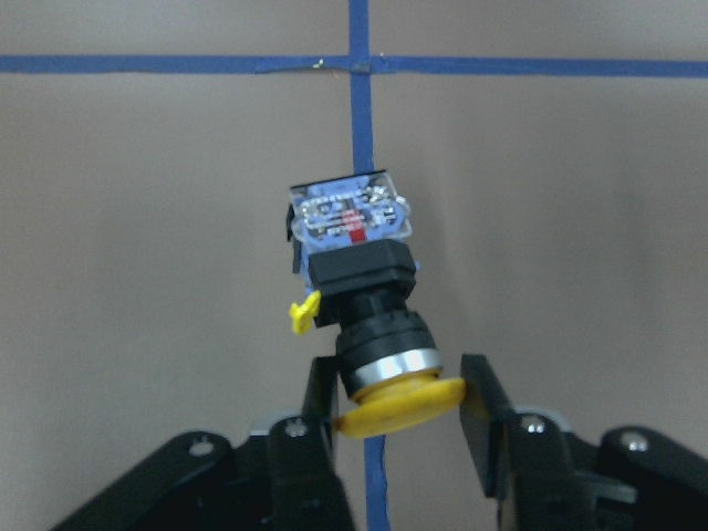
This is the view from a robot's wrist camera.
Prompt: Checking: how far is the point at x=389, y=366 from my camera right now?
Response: 13.7 cm

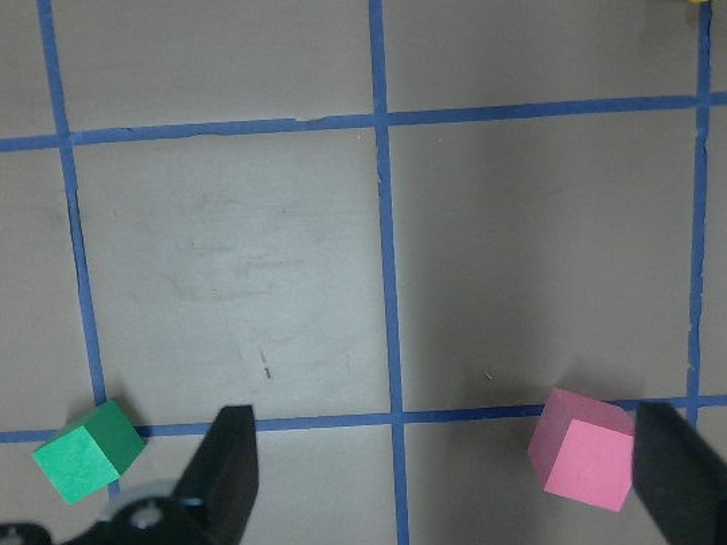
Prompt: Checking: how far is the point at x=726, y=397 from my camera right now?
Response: 48.9 cm

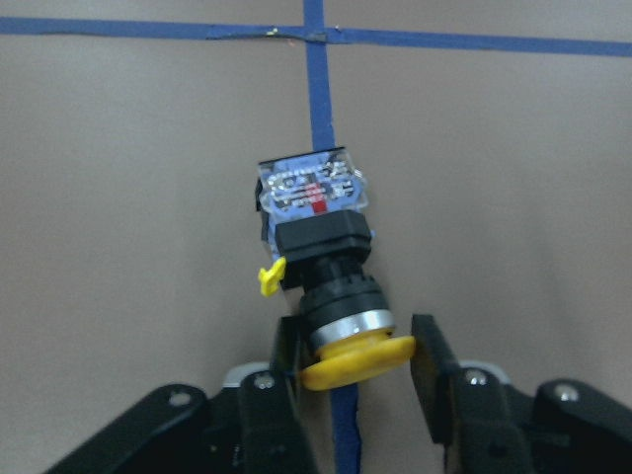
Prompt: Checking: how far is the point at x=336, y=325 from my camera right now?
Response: 13.8 cm

